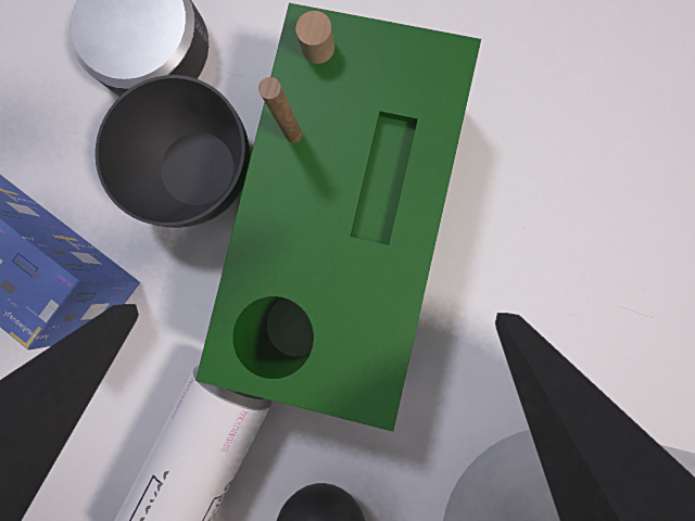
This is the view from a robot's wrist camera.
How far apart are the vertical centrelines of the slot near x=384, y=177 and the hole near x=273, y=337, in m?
0.102

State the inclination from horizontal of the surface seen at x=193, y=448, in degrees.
3

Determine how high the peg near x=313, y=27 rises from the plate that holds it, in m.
0.018

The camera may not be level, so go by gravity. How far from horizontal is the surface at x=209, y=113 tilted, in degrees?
56

